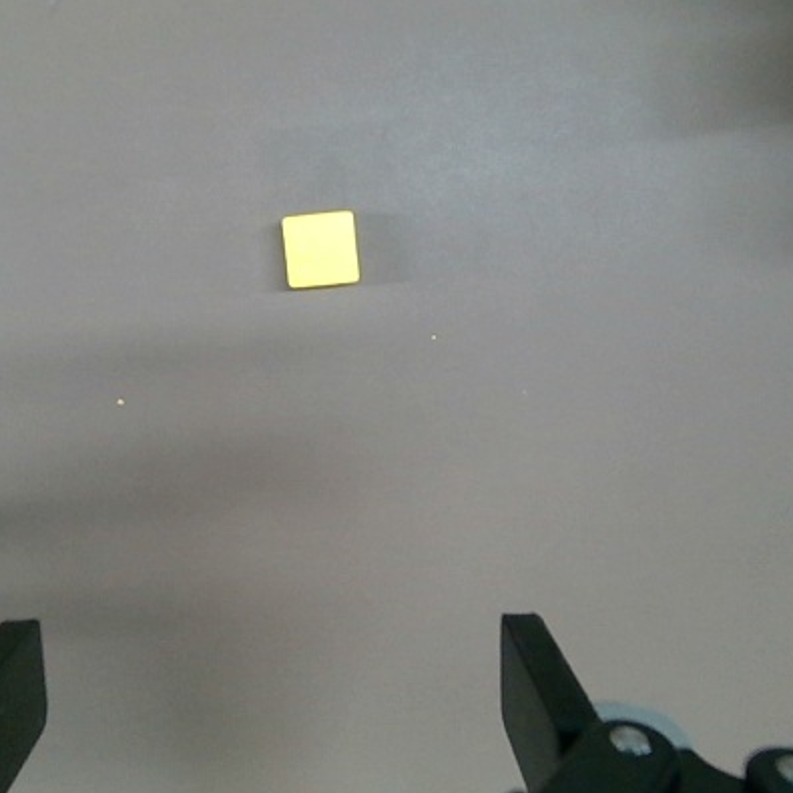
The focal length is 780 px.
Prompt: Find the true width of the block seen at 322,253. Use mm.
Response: 49 millimetres.

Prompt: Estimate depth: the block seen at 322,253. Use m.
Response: 0.540 metres.

